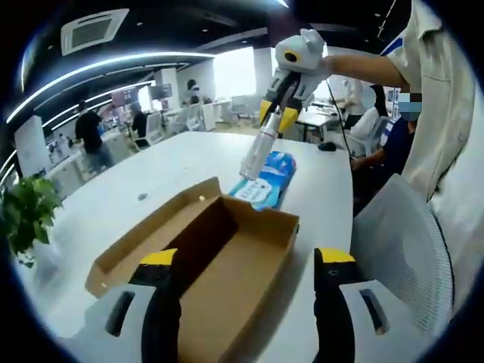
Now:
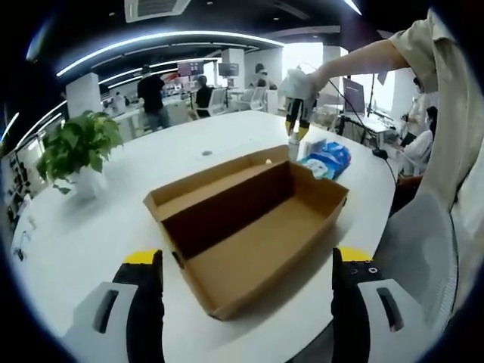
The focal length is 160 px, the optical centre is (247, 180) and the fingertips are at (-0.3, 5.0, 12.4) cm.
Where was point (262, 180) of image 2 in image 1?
[198, 224]
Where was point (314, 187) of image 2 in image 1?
[258, 219]
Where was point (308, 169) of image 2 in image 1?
[244, 201]
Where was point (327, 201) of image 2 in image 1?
[278, 232]
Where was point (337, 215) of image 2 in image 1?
[293, 242]
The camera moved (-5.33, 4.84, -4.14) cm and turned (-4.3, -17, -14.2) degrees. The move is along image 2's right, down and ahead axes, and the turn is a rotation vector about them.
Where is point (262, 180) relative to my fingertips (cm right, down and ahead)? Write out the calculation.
In image 1: (198, 224)
Lens distortion: too large to triangulate
Depth: about 31.4 cm
Right of the camera = (x - centre x) * depth / focal length = (262 - 247) * 31.4 / 160 = 2.9 cm
Down from the camera = (y - centre y) * depth / focal length = (180 - 180) * 31.4 / 160 = 0.0 cm
Offset = (right, down, depth) - fingertips = (2.9, 0.0, 31.4) - (-0.3, 5.0, 12.4) = (3.2, -5.0, 19.0) cm
If I closed now, would that point be between the fingertips? no
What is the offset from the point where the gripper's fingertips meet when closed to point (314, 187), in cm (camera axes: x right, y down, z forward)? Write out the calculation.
In image 1: (258, 219)
Lens distortion: small
Corrected for the turn = (258, 219) rotated by (4.3, 17, 14.2) degrees = (298, 216)
Disparity in y = 216 - 187 = 29 px
Pixels from centre = 216 - 180 = 36 px
Depth = (focal length * move down - pixels from centre * move ahead) / disparity = (160 * 4.84 - 36 * (-4.14)) / 29 = (774.4 - (-149.04)) / 29 = 923.44 / 29 = 31.8 cm
Right of the camera: about 14.2 cm
Down from the camera: about 1.5 cm
Offset = (right, down, depth) - fingertips = (14.2, 1.5, 31.8) - (-0.3, 5.0, 12.4) = (14.5, -3.5, 19.4) cm
If I closed now, would that point be between the fingertips? no
